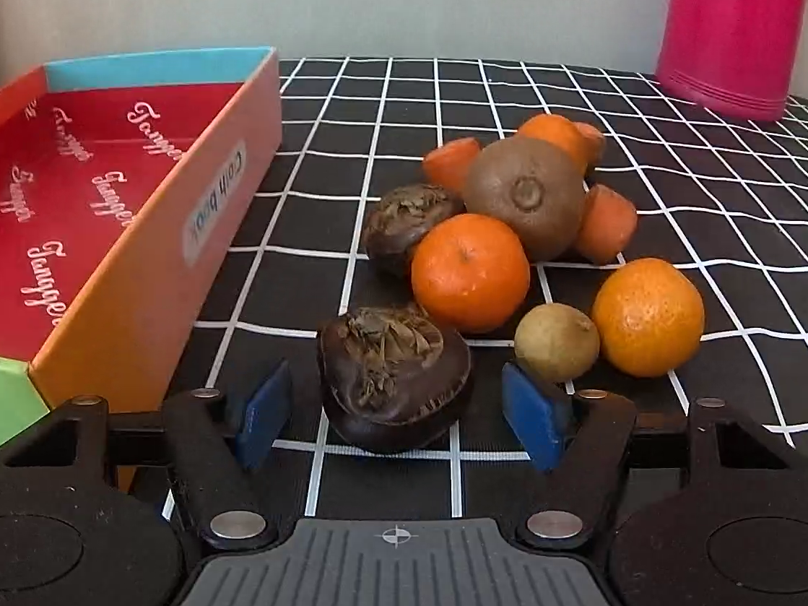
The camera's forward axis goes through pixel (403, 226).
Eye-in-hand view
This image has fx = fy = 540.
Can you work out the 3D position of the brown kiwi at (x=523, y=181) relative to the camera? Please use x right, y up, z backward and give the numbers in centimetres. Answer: (4.3, 1.9, -17.8)
